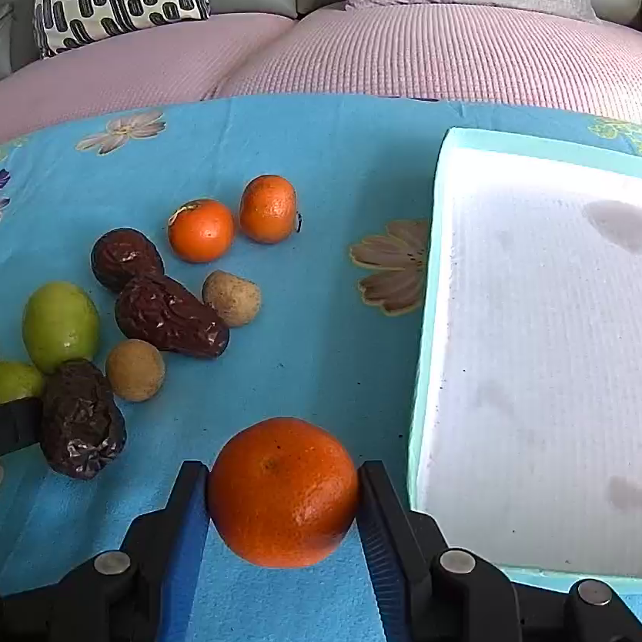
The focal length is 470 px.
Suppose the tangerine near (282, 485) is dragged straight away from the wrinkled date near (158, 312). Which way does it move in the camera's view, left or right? right
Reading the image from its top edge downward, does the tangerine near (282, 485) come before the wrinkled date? no
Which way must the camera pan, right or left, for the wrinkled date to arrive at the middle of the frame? left
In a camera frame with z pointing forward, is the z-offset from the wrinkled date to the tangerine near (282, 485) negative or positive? negative
